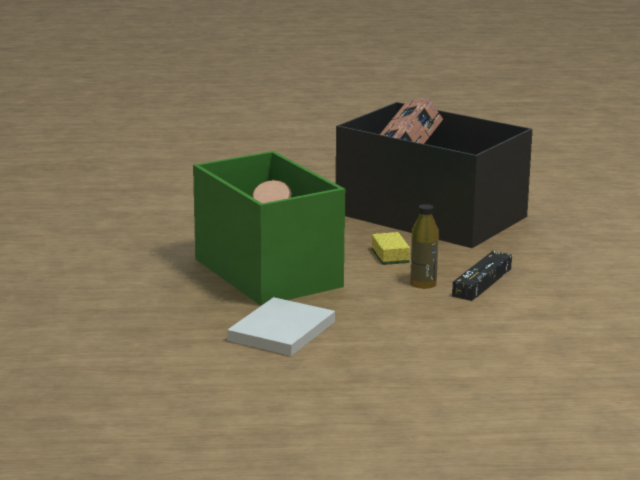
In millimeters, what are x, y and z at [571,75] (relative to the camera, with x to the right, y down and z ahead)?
(812, -531, 4799)

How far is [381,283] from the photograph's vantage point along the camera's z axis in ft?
10.389

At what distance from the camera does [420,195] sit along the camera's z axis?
3.403m

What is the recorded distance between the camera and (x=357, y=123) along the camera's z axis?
11.660 ft

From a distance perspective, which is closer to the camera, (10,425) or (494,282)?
(10,425)

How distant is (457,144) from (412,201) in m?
0.267

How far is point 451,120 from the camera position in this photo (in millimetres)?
3601

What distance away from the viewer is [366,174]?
3478 mm

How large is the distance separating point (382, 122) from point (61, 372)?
3.984ft

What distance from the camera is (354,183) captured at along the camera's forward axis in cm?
350.6

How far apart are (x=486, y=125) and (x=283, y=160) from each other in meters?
0.568

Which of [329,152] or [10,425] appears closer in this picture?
[10,425]

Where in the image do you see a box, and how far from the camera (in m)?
[281,326], 2.896 m

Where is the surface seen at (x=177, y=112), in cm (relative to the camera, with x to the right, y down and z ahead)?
(-41.9, -37.5, 436.7)

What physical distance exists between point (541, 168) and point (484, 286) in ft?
2.831

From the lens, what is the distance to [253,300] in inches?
121.08

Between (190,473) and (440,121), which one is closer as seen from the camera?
(190,473)

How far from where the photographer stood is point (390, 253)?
325.8 cm
